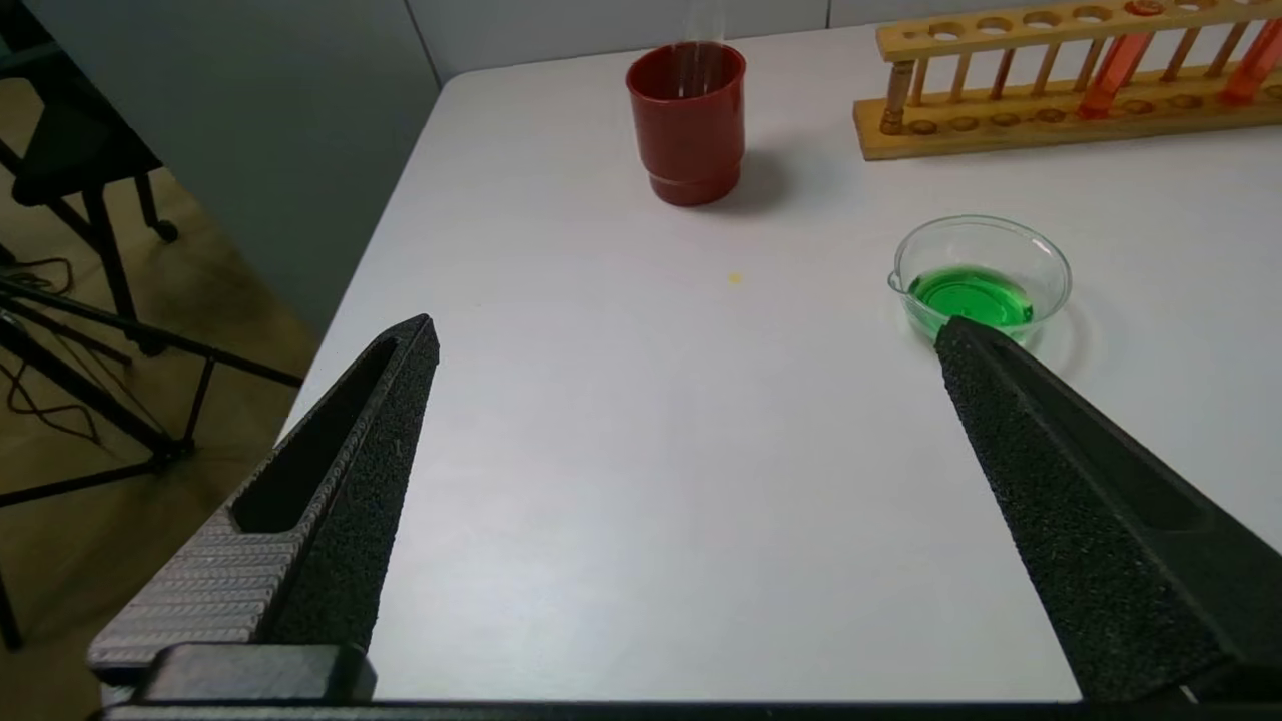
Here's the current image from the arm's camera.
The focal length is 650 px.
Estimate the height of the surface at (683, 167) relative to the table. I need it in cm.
roughly 3.3 cm
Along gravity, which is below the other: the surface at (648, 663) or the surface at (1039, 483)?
the surface at (648, 663)
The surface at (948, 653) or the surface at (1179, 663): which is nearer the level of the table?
the surface at (948, 653)
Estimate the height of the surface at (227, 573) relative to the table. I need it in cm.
roughly 25.2 cm
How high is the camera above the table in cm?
roughly 31.4 cm
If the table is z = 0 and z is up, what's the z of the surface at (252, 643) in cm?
roughly 25.3 cm
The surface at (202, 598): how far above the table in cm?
roughly 25.3 cm
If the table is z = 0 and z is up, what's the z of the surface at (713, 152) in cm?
roughly 4.2 cm
